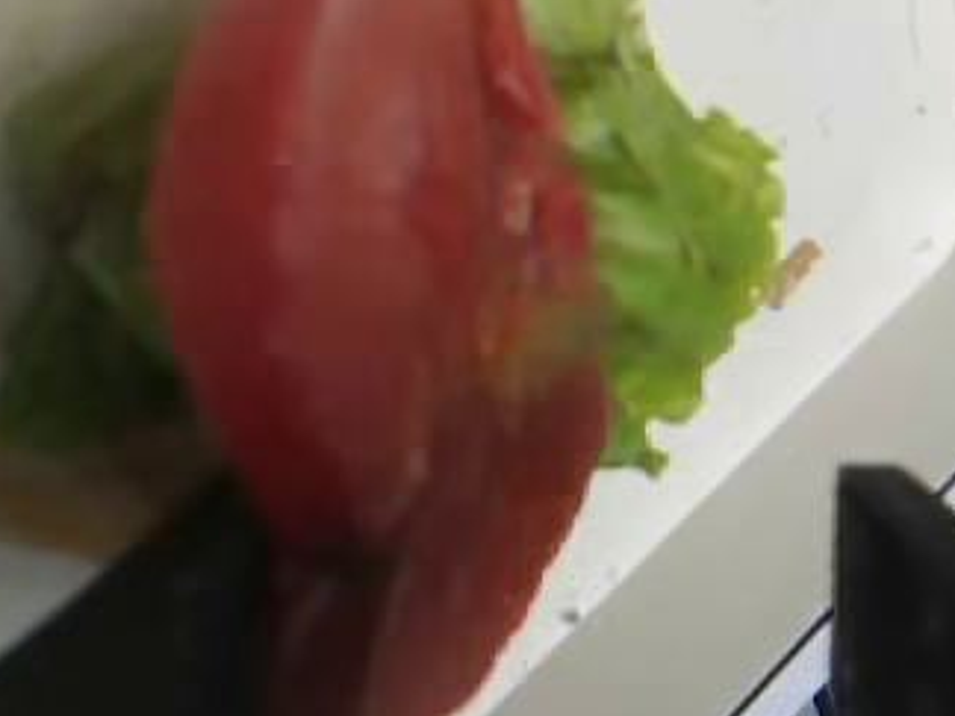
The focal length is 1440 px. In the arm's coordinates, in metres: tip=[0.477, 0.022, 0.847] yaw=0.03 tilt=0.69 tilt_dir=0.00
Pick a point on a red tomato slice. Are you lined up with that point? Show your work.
Red tomato slice: at (358, 216)
Going straight down, the gripper lands at: (233, 338)
Error right in the image ≈ -0.017 m, after correcting for the viewing angle (in raw pixels, the point is right of the landing spot)
Error up in the image ≈ 0.036 m
Image right, in the arm's axes = (cos(yaw), sin(yaw)) = (cos(0.03), sin(0.03)) = (1.000, 0.030)
Image up, in the arm's axes = (-sin(yaw), cos(yaw)) = (-0.030, 1.000)
Move = error right · image right + error up · image up = -0.017 · (1.000, 0.030) + 0.036 · (-0.030, 1.000) = (-0.018, 0.035) m
Target = tip + move = (0.477, 0.022) + (-0.018, 0.035) = (0.459, 0.057) m
Length of the move = √((-0.018)² + 0.035²) = 0.039 m
Lined up (within 0.02 m)? 0.039 ≥ 0.02, so no
